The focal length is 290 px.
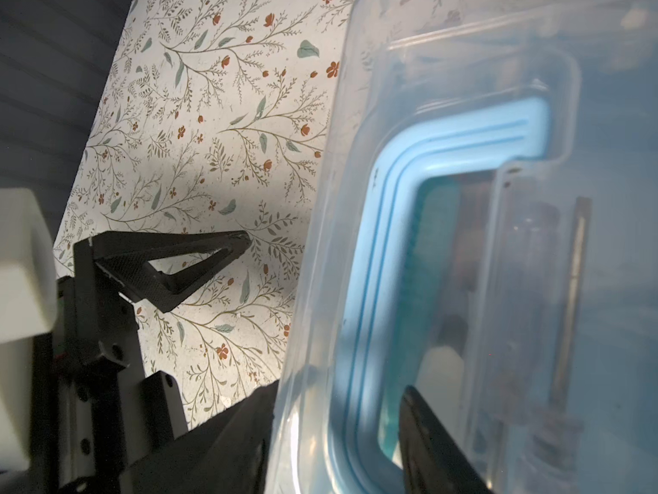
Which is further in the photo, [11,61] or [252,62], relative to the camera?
[11,61]

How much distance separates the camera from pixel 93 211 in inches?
19.33

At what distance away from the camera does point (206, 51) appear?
38.6 centimetres

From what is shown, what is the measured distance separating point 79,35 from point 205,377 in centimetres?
62.5

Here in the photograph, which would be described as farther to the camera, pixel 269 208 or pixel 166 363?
pixel 166 363

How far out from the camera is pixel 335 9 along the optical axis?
0.28 metres

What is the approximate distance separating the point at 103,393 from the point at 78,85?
2.118 feet

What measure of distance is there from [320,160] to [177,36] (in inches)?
13.65

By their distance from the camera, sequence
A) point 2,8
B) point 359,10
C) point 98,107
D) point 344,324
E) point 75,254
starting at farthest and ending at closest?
point 98,107 → point 2,8 → point 359,10 → point 75,254 → point 344,324

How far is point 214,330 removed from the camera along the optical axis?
1.025 ft

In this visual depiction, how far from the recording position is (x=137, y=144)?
44.7 centimetres

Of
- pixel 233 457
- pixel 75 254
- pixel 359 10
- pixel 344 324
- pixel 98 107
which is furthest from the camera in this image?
pixel 98 107

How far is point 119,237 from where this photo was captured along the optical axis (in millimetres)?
164

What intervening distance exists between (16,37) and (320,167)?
23.34 inches

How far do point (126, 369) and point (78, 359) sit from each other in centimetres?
2.5

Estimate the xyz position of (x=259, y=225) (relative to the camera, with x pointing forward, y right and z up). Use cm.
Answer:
(29.9, -7.2, 2.1)

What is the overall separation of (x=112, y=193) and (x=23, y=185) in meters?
0.21

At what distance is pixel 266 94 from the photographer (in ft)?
1.04

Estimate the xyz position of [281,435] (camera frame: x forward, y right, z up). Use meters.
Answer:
(0.156, -0.025, -0.094)

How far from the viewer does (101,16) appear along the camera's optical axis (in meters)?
0.54

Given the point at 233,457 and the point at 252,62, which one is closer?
the point at 233,457

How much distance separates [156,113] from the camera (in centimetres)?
43.0

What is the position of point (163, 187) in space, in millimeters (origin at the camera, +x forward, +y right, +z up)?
(395, -223, 76)
